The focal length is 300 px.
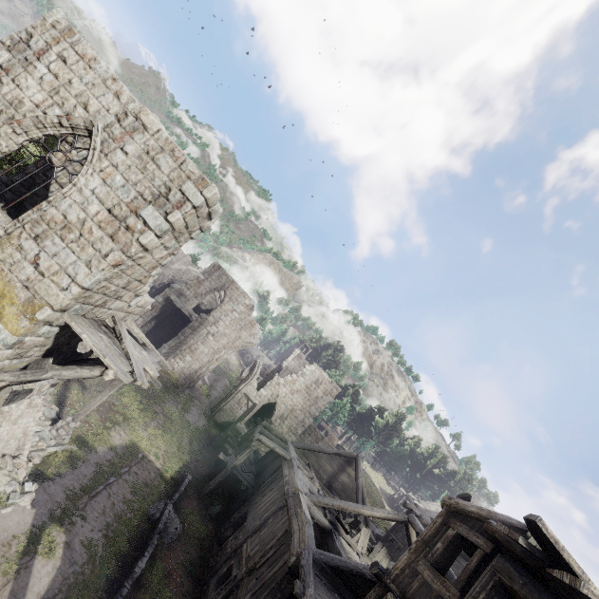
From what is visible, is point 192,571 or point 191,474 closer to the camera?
point 192,571

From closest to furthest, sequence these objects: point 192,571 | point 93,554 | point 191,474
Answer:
1. point 93,554
2. point 192,571
3. point 191,474

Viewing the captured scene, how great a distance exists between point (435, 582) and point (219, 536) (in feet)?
45.8

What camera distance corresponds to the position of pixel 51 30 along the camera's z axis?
7.72 meters

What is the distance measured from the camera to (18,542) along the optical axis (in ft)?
29.7

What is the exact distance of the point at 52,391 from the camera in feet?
49.8

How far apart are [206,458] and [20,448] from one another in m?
13.9

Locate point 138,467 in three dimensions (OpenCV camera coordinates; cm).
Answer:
(-847, 882, 1592)

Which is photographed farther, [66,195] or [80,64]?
[80,64]

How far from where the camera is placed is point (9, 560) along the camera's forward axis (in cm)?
857

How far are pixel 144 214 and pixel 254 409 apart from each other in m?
26.5

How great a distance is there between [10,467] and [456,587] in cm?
1358

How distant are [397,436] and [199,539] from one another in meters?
52.8

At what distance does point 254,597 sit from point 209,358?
73.0 ft

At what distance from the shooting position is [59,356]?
9.76m

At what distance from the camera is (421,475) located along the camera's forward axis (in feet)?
248

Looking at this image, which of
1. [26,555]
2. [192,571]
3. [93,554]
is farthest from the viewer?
[192,571]

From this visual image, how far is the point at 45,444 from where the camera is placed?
40.3 ft

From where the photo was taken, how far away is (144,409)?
20796 millimetres

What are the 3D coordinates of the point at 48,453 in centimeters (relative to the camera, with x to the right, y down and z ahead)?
(-1016, 624, 1231)

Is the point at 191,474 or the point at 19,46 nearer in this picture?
the point at 19,46

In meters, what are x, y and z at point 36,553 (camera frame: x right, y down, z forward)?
(-8.02, 7.76, 9.25)

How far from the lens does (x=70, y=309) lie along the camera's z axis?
771 centimetres
